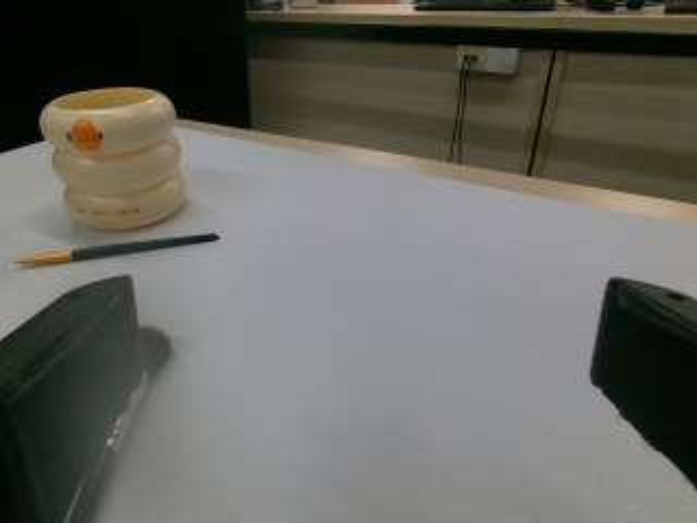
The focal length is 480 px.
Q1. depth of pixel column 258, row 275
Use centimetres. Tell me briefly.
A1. Looking through the camera, pixel column 258, row 275 is about 32.8 centimetres away.

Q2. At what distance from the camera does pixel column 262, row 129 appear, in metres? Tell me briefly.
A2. Pixel column 262, row 129 appears at a camera distance of 1.867 metres.

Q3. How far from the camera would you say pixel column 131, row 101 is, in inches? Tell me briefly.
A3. Pixel column 131, row 101 is at a depth of 15.8 inches.

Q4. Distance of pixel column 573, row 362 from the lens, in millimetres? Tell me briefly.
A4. The distance from the camera to pixel column 573, row 362 is 257 millimetres.

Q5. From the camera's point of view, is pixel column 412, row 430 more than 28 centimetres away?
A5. nope

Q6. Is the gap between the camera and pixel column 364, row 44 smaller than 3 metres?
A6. yep

